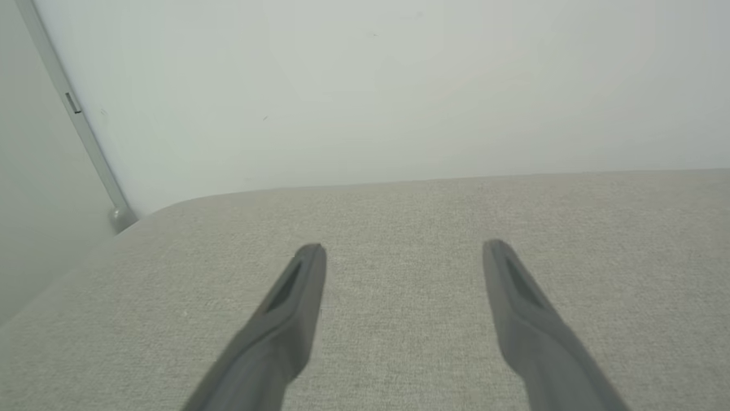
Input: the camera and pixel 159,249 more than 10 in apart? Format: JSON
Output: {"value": true}
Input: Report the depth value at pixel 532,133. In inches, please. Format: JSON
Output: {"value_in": 25.4}
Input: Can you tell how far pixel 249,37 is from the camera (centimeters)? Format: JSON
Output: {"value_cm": 67.8}
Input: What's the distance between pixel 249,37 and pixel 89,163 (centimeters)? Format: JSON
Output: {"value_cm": 41.0}
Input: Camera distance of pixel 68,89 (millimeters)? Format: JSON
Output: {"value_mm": 784}
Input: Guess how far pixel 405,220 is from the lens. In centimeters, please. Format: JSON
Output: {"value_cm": 40.6}
